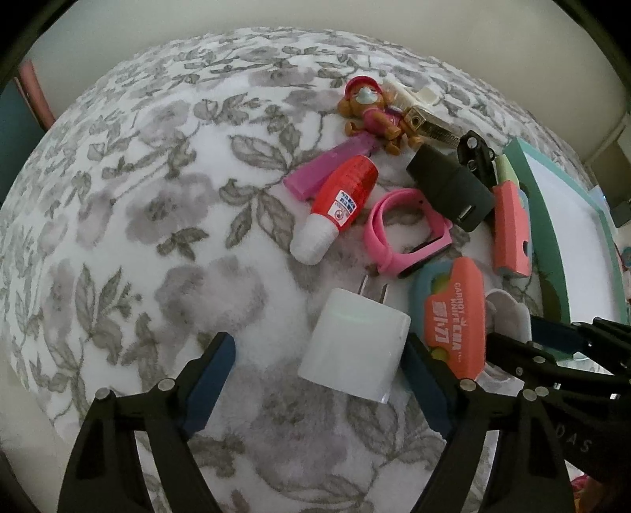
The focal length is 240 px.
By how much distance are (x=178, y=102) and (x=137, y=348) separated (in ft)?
0.805

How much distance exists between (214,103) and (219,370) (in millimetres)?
234

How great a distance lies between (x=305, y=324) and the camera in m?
0.124

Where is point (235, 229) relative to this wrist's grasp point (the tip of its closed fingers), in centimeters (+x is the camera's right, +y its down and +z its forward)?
(-4.7, -6.0, 0.8)

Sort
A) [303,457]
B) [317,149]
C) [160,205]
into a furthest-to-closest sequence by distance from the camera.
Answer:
[317,149] > [160,205] > [303,457]

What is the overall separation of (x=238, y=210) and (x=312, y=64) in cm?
23.9

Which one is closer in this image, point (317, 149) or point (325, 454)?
point (325, 454)

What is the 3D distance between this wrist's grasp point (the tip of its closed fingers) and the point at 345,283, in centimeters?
3.3

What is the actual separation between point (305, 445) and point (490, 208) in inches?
6.82

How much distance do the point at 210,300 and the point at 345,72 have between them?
0.285 m

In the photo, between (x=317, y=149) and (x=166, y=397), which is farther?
(x=317, y=149)

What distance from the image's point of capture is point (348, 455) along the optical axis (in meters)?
0.101

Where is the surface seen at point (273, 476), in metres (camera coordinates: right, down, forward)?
(-0.022, 0.109, 0.093)

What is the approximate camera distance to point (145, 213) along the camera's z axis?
13.9 centimetres

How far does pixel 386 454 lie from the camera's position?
10.1 centimetres

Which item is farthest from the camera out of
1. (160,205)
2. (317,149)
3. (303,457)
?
(317,149)

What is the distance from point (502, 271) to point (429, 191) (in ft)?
0.276

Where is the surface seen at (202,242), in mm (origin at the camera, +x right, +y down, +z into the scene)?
(-67, -18, 135)

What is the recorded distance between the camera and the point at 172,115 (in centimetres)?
17.7

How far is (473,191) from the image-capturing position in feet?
0.367

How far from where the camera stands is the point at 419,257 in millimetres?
119

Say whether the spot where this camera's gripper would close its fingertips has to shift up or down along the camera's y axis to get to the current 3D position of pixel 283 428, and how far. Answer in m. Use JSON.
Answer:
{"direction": "down", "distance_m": 0.045}

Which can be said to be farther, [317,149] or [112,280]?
[317,149]

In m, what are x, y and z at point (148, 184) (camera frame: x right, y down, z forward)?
(-0.129, -0.067, 0.148)

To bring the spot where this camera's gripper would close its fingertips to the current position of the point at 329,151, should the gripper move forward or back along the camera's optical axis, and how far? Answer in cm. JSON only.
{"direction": "forward", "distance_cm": 2.3}

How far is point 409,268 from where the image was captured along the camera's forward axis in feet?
0.395

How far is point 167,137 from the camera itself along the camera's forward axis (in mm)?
166
